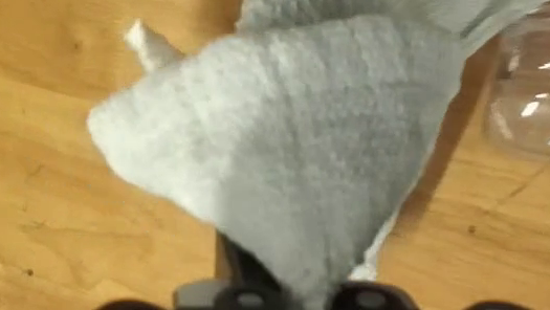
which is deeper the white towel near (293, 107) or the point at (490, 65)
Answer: point at (490, 65)
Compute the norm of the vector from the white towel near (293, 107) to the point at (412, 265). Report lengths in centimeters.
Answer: 30.5
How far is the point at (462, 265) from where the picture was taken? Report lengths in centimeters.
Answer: 43.0
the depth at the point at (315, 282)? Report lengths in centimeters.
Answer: 14.1
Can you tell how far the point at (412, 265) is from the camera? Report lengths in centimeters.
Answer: 43.8
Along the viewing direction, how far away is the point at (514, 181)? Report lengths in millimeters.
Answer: 400
